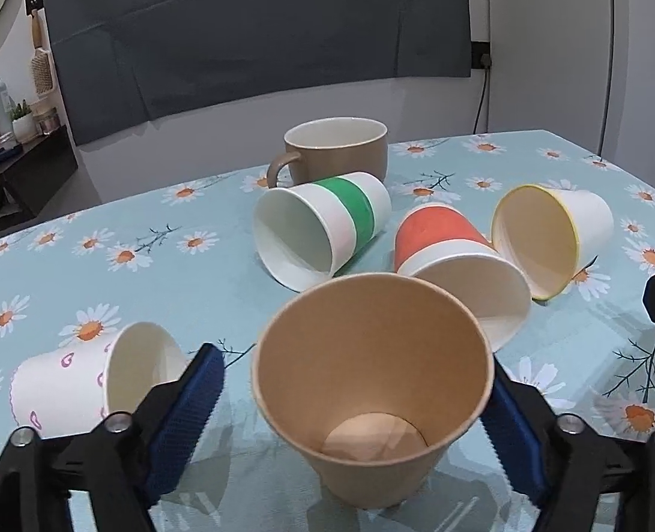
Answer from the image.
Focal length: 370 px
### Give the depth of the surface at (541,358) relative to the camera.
187mm

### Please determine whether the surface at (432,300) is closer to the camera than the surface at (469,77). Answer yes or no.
yes

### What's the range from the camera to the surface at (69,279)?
296mm

